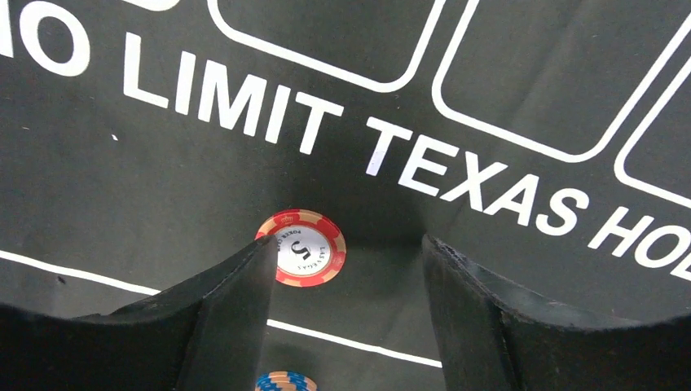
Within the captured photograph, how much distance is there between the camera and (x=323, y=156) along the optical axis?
13.6cm

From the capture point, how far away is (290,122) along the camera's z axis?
0.427 feet

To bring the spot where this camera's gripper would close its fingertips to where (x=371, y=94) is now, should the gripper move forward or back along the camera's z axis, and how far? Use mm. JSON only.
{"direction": "back", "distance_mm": 23}

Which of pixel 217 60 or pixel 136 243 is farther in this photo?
pixel 136 243

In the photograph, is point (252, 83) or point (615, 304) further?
point (615, 304)

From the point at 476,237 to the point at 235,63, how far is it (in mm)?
117

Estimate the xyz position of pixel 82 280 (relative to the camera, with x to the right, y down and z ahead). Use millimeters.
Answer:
(-129, 38, 168)

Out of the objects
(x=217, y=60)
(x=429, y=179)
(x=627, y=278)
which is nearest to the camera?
(x=217, y=60)

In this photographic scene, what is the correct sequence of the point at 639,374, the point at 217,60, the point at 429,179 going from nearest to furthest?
1. the point at 639,374
2. the point at 217,60
3. the point at 429,179

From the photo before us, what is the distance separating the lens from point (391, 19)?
11.4 centimetres

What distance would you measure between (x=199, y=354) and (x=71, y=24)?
116 mm

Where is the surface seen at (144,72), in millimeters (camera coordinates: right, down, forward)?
(-72, -45, 122)

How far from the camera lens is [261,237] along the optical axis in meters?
0.141

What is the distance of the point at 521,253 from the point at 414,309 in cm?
5.7

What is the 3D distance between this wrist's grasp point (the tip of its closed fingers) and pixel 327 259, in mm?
12

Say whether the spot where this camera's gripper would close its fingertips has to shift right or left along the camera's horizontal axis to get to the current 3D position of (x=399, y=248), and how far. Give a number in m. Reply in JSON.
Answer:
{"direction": "right", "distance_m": 0.023}

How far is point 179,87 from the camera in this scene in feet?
0.408

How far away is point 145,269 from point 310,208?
86 millimetres

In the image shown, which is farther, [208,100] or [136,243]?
[136,243]

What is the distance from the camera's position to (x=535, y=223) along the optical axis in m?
0.149

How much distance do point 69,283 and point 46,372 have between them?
6.40 inches

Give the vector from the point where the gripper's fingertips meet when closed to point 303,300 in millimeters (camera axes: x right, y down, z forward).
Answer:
(-22, 22, 24)

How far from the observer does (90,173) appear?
141 mm

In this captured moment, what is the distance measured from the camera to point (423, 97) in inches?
4.92

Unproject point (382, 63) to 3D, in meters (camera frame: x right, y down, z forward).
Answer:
(0.010, -0.046, 0.120)

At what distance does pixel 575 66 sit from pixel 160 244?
0.179 metres

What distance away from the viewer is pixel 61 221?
0.152m
